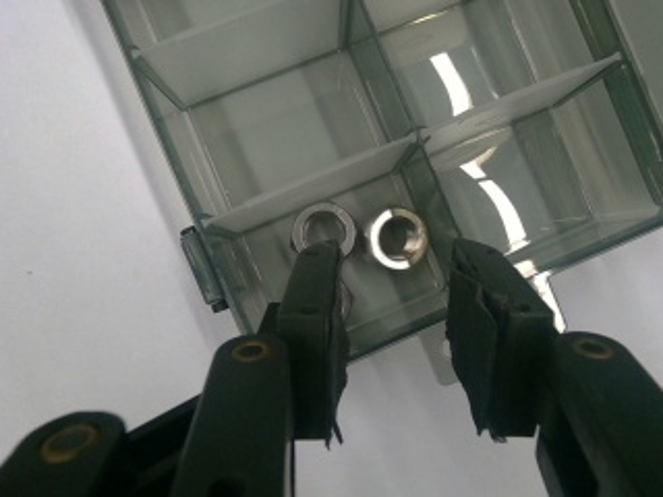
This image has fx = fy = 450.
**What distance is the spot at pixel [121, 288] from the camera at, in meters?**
~0.160 meters

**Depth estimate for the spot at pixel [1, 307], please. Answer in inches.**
~6.3 inches

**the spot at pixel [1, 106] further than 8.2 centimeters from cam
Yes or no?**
yes

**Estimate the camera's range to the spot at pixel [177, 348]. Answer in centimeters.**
~15.9 centimeters

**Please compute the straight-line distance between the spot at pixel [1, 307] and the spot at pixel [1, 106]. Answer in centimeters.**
~6.9 centimeters

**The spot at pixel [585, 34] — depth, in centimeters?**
~13.4 centimeters

